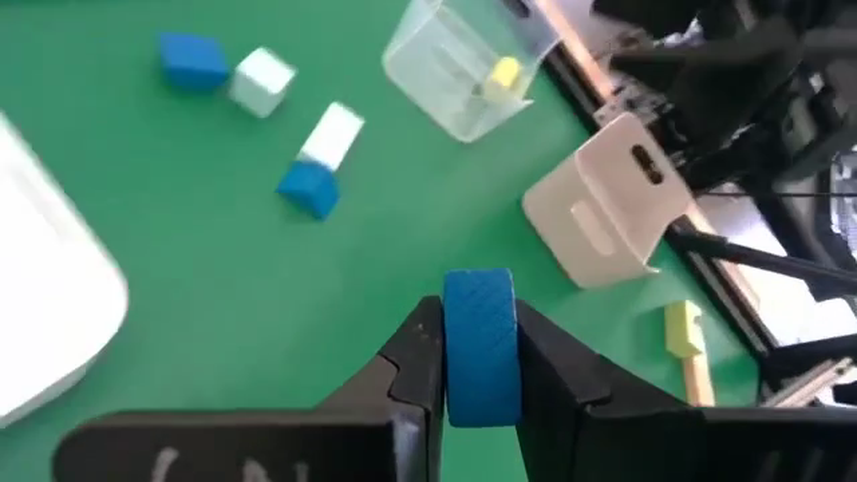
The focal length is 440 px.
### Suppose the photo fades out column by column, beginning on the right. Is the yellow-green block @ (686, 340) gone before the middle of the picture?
yes

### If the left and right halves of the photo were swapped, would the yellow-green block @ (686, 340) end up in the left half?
yes

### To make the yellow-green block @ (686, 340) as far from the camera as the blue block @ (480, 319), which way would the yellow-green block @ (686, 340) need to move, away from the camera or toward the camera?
toward the camera

